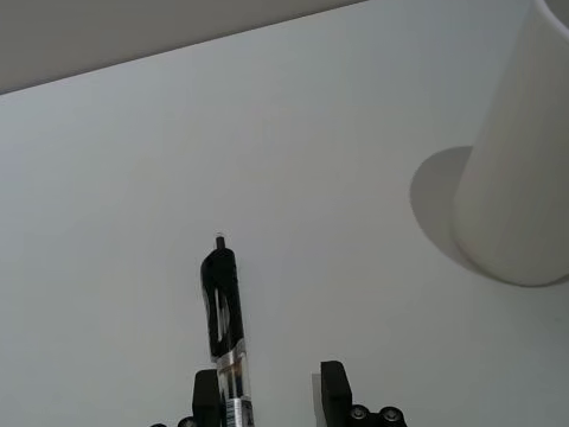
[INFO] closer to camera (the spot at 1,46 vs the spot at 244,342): the spot at 244,342
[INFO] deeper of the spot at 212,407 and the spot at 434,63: the spot at 434,63
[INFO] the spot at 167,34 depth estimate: 0.313 metres
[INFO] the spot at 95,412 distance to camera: 0.177 metres
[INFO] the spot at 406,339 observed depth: 0.207 metres
